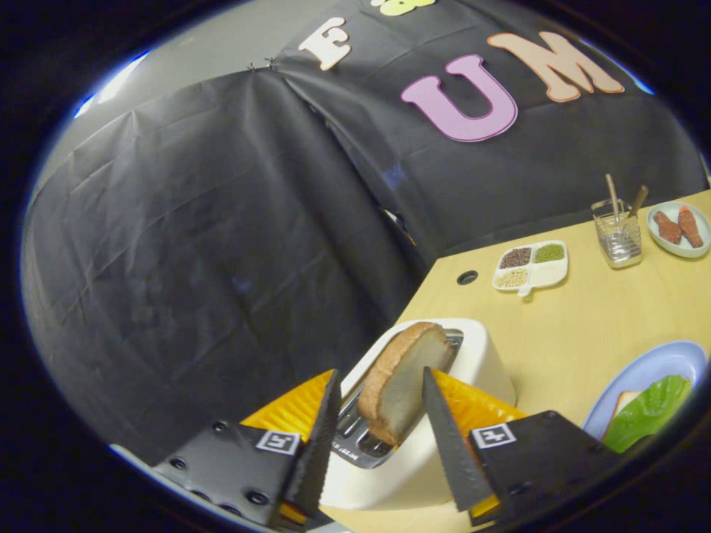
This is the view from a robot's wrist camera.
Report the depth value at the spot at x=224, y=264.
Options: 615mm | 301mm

615mm

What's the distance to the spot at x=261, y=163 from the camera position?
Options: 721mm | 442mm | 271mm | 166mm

721mm

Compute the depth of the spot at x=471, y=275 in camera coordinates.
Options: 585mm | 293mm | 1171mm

585mm

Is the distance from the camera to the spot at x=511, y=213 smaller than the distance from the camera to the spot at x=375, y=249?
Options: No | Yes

Yes

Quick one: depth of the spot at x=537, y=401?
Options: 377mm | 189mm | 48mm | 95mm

189mm

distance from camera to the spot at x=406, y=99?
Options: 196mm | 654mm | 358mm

654mm

